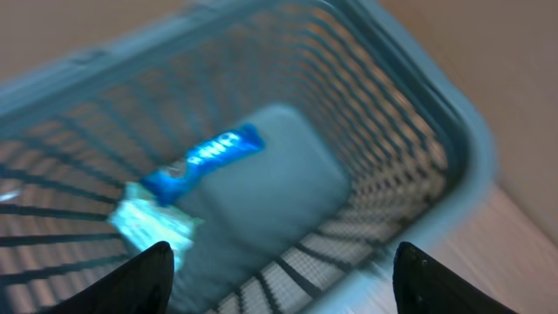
How much reach is still needed along the approach axis to get level with the basket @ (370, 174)?
1: 7 centimeters
2: 30 centimeters
3: 15 centimeters
=> 2
How far should I advance the hand so its fingertips are level with the green packet?
1: 6 centimeters
2: 26 centimeters
3: 16 centimeters
4: 10 centimeters
=> 2
Compute the lateral displacement of the green packet from the center of the fingertips.
1: 19 centimeters right
2: 19 centimeters left
=> 2
